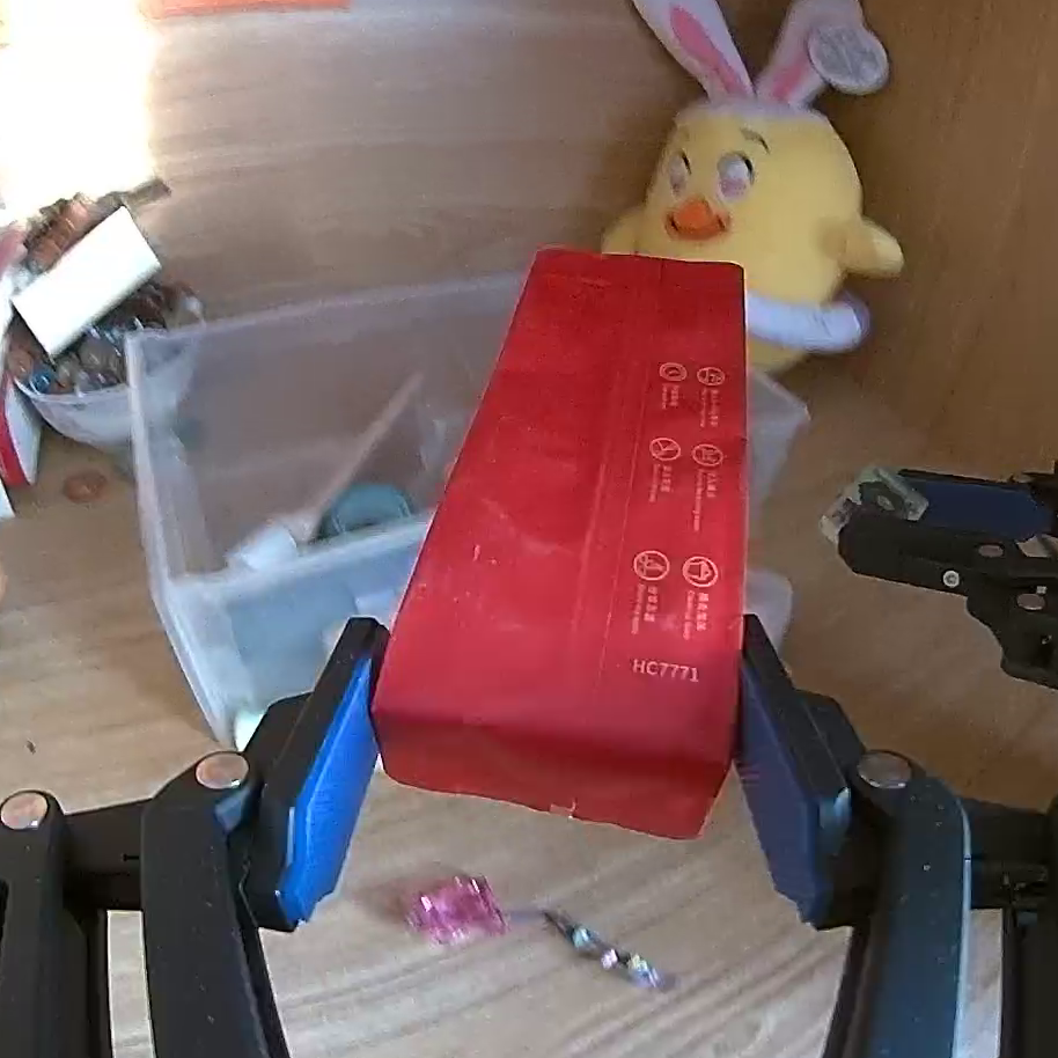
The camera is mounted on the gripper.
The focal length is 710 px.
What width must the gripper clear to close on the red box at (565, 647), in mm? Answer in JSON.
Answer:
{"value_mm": 51}
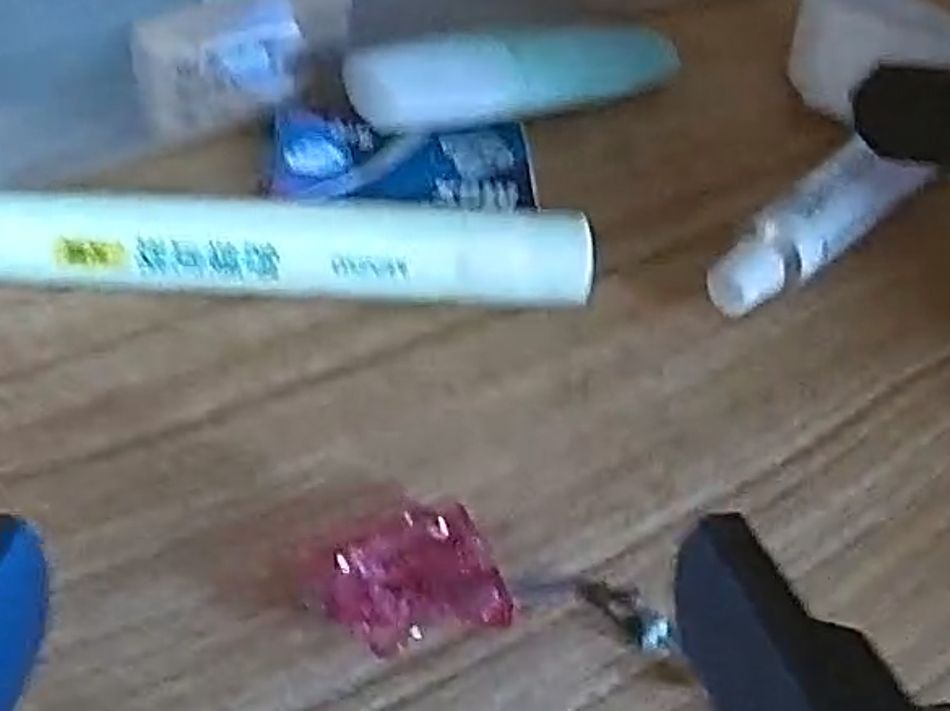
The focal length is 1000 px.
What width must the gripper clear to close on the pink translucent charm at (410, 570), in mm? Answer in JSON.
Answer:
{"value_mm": 24}
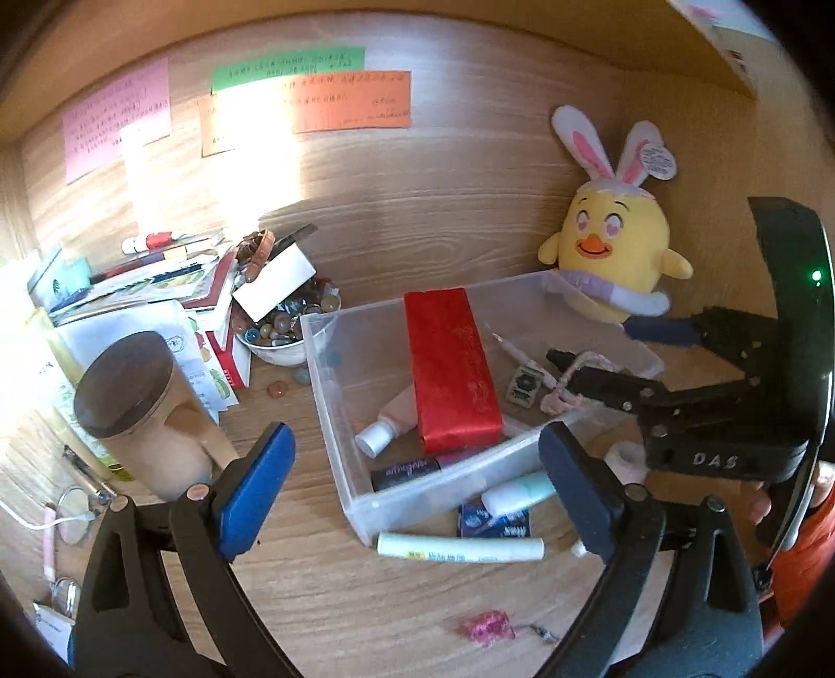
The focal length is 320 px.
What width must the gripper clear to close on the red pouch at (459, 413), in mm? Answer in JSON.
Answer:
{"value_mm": 55}
